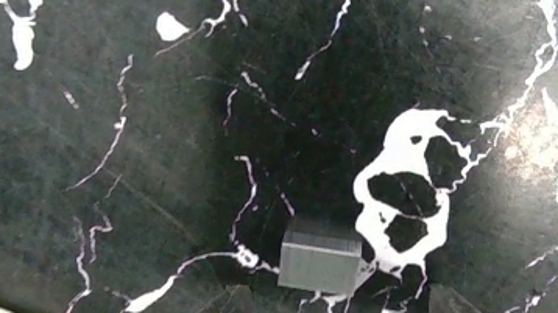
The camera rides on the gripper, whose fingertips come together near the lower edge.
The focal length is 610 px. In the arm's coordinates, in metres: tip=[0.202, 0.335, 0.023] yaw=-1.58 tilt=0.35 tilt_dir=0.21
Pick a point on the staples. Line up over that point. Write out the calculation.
Staples: pixel (321, 260)
Where the gripper would land: (339, 298)
Error right in the picture ≈ -0.004 m
Error up in the picture ≈ 0.011 m
Picture right, in the arm's axes = (cos(yaw), sin(yaw)) = (cos(-1.58), sin(-1.58)) = (-0.009, -1.000)
Picture up, in the arm's axes = (-sin(yaw), cos(yaw)) = (1.000, -0.009)
Move = error right × picture right + error up × picture up = -0.004 × (-0.009, -1.000) + 0.011 × (1.000, -0.009) = (0.011, 0.004) m
Goal = tip + move = (0.202, 0.335) + (0.011, 0.004) = (0.213, 0.339) m
Length of the move = √(0.011² + 0.004²) = 0.012 m
Lined up to begin with (within 0.02 m)? 0.012 < 0.02, so yes
